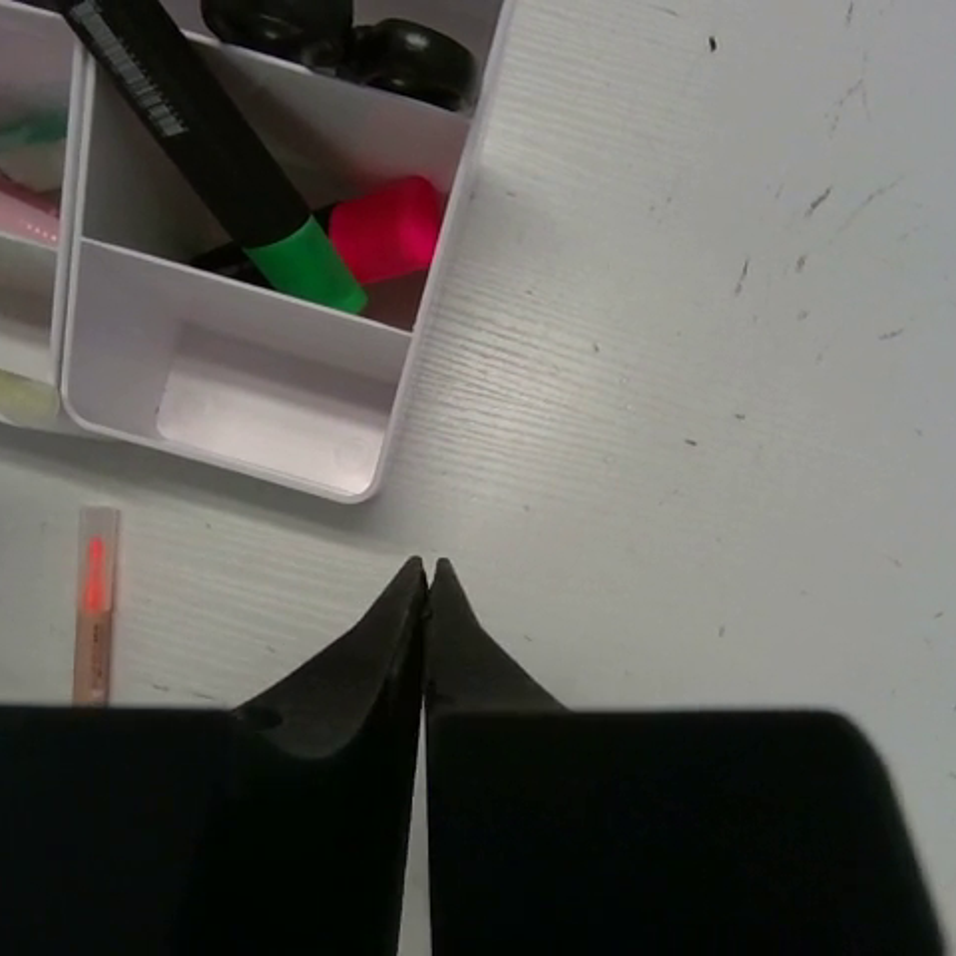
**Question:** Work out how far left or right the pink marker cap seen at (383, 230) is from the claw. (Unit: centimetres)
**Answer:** left: 1.7

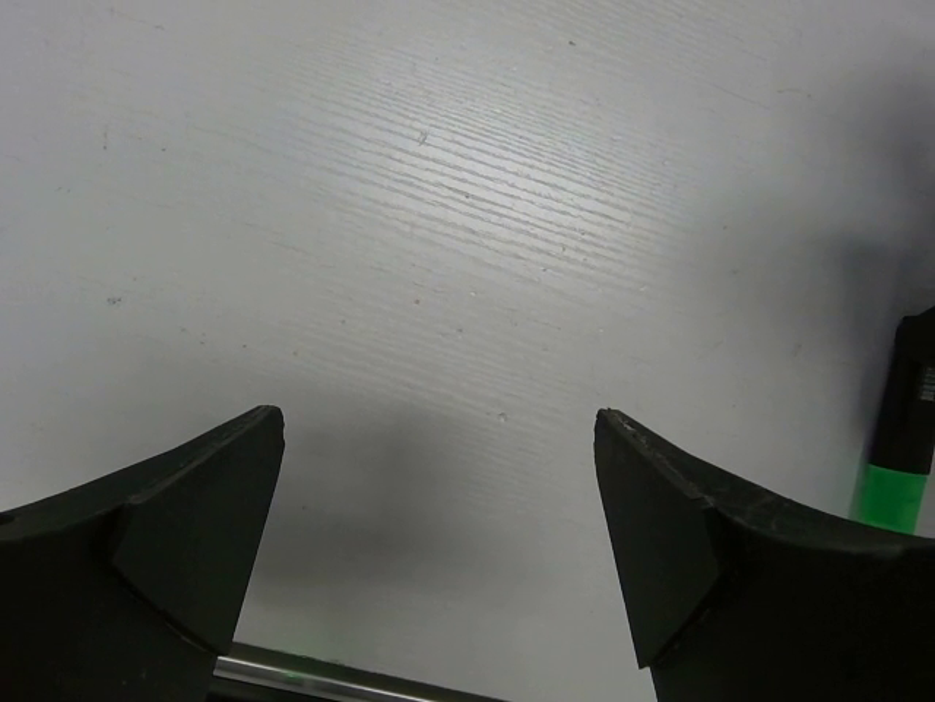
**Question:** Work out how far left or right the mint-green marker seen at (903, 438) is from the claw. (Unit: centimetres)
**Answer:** right: 21.4

